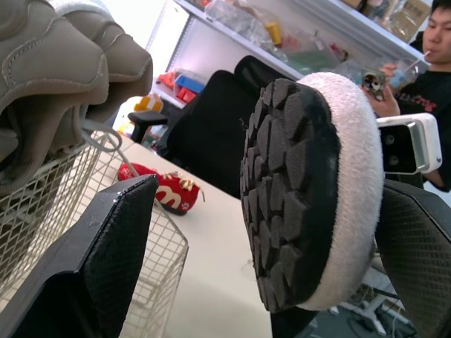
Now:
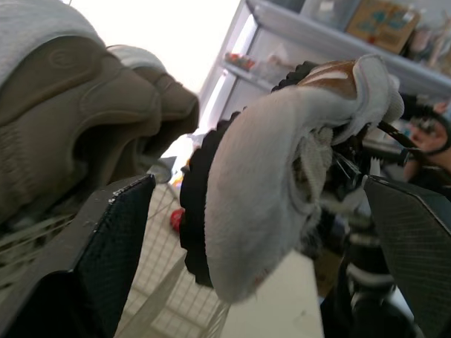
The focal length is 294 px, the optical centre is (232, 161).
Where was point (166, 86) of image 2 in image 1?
[113, 40]
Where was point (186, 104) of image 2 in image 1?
[139, 64]
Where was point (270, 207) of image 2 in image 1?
moved
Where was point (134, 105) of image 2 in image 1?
[75, 72]
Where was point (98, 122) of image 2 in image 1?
[29, 93]
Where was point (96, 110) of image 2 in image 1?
[26, 78]
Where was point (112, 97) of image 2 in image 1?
[46, 61]
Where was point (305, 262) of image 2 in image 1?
hidden
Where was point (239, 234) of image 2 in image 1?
moved
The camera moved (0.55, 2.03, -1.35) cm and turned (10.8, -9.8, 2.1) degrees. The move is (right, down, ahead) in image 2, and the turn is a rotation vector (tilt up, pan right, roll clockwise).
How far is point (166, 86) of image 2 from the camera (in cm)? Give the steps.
Same point in image 1: (113, 40)
Lens distortion: small
With the camera's turn undone = (113, 40) rotated by (-10.8, 9.8, -2.1) degrees = (170, 108)
Parallax in y = 108 - 86 = 22 px
Pixels from centre = 108 - 161 = -53 px
Depth = (focal length * move down - pixels from centre * move ahead) / parallax = (294 * 2.03 - (-53) * (-1.35)) / 22 = (596.82 - 71.55) / 22 = 525.27 / 22 = 23.9 cm
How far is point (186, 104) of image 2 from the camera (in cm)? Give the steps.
Same point in image 1: (139, 64)
Lens distortion: small
With the camera's turn undone = (139, 64) rotated by (-10.8, 9.8, -2.1) degrees = (192, 127)
Parallax in y = 127 - 104 = 23 px
Pixels from centre = 127 - 161 = -34 px
Depth = (focal length * move down - pixels from centre * move ahead) / parallax = (294 * 2.03 - (-34) * (-1.35)) / 23 = (596.82 - 45.9) / 23 = 550.92 / 23 = 24.0 cm
